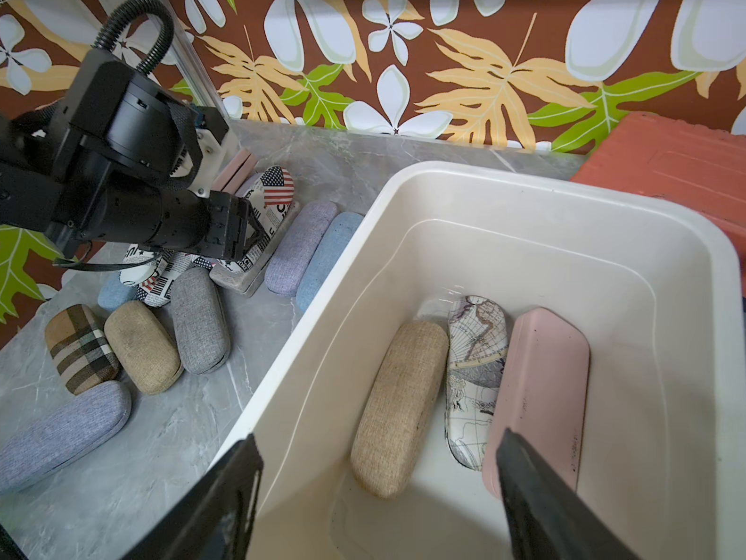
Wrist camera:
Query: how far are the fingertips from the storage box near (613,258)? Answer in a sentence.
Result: The gap from the gripper tips to the storage box near (613,258) is around 251 mm.
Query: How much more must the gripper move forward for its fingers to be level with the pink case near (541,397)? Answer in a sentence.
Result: Along the tool axis, the pink case near (541,397) sits beyond the tool tip by 141 mm.
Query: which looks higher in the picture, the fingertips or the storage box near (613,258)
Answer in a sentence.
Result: The storage box near (613,258) is higher in the picture.
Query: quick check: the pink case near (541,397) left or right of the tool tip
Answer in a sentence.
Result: Aligning the TCP with the pink case near (541,397) requires a shift to the right.
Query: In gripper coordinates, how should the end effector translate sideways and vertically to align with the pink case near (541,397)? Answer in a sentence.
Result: To line the gripper up with the pink case near (541,397) in its own frame, it should move 149 mm right and 123 mm down.
